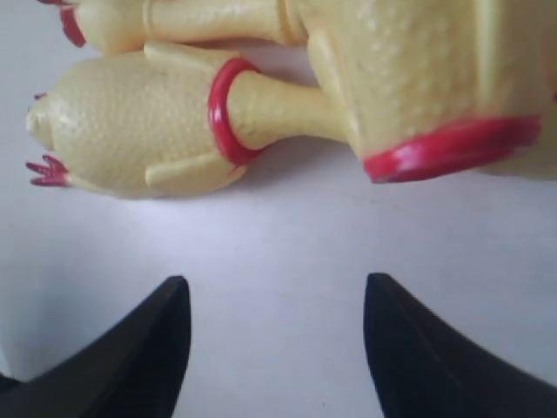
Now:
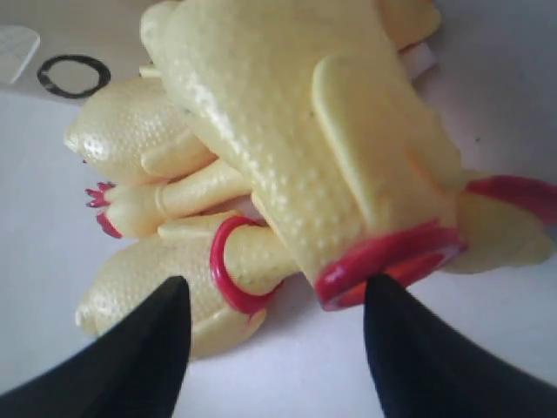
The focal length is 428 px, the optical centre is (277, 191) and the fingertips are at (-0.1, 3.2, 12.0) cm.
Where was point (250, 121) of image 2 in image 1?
out of view
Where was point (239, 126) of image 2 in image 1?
out of view
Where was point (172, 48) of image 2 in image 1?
out of view
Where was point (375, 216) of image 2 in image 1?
[492, 94]
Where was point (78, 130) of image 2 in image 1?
out of view
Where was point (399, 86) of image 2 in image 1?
out of view
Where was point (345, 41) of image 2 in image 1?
out of view
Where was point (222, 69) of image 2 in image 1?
out of view
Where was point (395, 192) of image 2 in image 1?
[520, 74]
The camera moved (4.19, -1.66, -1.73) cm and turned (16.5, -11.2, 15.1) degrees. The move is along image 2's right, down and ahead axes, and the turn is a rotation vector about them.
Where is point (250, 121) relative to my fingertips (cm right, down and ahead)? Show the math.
In image 1: out of view, so can't triangulate
Depth by eye ≈ 12.8 cm
Right of the camera = (x - centre x) * depth / focal length = (250 - 277) * 12.8 / 428 = -0.8 cm
Down from the camera = (y - centre y) * depth / focal length = (121 - 191) * 12.8 / 428 = -2.1 cm
From the fingertips = (right, down, depth) - fingertips = (-0.8, -2.1, 12.8) - (-0.1, 3.2, 12.0) = (-0.7, -5.3, 0.8) cm
If I closed now, would that point be between the fingertips? no
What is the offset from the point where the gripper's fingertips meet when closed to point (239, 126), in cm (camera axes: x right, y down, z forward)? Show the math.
In image 1: out of view, so can't triangulate
Depth by eye ≈ 13.1 cm
Right of the camera = (x - centre x) * depth / focal length = (239 - 277) * 13.1 / 428 = -1.2 cm
Down from the camera = (y - centre y) * depth / focal length = (126 - 191) * 13.1 / 428 = -2.0 cm
From the fingertips = (right, down, depth) - fingertips = (-1.2, -2.0, 13.1) - (-0.1, 3.2, 12.0) = (-1.1, -5.2, 1.1) cm
If I closed now, would that point be between the fingertips? no
